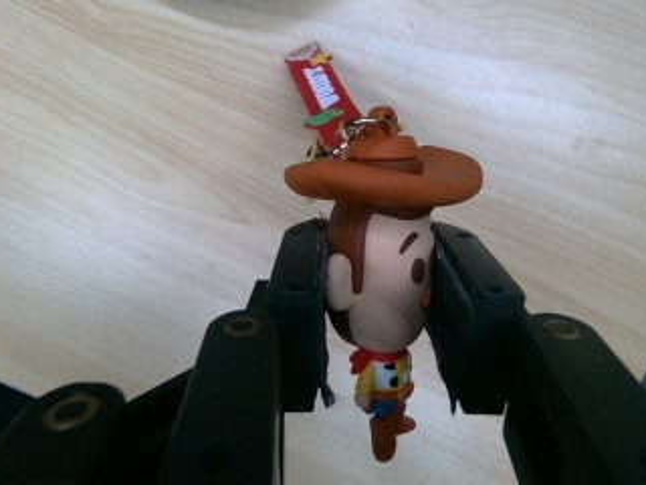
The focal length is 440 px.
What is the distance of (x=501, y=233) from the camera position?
225mm

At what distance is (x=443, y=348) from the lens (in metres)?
0.09

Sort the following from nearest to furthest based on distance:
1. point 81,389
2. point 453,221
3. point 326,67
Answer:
point 81,389, point 326,67, point 453,221

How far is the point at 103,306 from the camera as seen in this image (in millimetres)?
234

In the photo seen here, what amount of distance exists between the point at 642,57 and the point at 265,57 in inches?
7.55

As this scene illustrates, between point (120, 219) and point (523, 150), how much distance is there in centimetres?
21.1

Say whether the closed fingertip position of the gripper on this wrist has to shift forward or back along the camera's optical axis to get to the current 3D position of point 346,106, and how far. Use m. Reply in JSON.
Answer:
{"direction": "forward", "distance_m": 0.084}

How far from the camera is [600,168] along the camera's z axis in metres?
0.22

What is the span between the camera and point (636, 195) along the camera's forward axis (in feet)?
0.72

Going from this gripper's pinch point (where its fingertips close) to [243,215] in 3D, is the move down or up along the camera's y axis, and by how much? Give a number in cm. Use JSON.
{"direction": "up", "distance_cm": 2.0}

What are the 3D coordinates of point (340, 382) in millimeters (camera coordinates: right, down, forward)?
(9, 75, 233)

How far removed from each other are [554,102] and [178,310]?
22.2 cm

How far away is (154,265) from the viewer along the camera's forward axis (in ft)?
0.76

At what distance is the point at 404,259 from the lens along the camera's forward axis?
8.7 cm

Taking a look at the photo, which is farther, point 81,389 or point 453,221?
point 453,221

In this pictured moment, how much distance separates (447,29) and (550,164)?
0.09m

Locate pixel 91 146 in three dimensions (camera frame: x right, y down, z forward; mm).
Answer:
(-118, -49, 228)

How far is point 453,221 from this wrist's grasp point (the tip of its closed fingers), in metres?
0.13

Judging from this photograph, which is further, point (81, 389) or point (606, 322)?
point (606, 322)

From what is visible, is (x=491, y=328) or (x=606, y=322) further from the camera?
(x=606, y=322)

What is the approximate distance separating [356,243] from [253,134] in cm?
15.4

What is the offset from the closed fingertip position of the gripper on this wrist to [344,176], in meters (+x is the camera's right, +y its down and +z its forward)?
(-0.009, -0.019, -0.030)

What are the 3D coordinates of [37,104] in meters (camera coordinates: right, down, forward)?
(-0.145, -0.070, 0.227)

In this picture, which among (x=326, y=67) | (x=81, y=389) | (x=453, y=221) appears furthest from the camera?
(x=453, y=221)

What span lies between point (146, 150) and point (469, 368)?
0.20 meters

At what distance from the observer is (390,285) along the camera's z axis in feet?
0.28

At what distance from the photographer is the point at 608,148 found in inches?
8.64
